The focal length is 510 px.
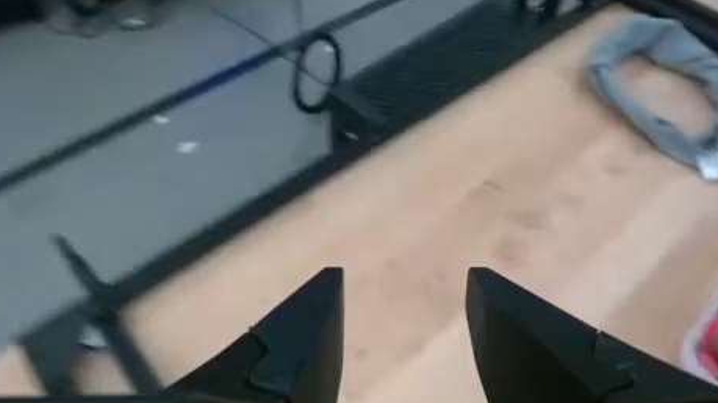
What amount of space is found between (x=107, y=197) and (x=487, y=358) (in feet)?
5.690

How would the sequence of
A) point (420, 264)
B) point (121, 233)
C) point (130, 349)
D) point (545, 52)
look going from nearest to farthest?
point (130, 349) < point (420, 264) < point (545, 52) < point (121, 233)

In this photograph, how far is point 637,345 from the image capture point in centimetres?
46.9

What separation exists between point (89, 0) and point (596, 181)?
2353 millimetres

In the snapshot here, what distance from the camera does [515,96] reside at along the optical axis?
0.664m

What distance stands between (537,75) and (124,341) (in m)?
0.591

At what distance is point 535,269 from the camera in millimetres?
514

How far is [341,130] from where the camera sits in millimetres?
1150

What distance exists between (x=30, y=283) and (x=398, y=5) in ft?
5.858

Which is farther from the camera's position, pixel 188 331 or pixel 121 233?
pixel 121 233

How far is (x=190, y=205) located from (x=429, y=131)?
116.6cm

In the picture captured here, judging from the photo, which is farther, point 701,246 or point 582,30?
point 582,30

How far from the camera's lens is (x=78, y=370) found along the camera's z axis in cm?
43.3

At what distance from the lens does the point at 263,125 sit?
1.810 metres

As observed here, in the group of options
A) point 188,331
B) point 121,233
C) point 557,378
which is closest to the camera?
point 557,378

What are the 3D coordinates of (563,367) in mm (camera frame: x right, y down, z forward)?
(27, 22, 65)

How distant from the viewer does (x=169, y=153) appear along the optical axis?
172.5 centimetres

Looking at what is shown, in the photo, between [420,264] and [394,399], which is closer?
[394,399]

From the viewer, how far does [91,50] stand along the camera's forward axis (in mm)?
2037

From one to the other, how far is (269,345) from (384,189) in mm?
501

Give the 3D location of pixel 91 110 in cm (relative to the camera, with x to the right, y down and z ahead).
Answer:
(-97.5, -33.3, 184.4)

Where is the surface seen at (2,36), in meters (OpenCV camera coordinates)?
(-1.469, -0.679, 2.078)

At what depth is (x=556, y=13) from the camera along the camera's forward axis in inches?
31.43
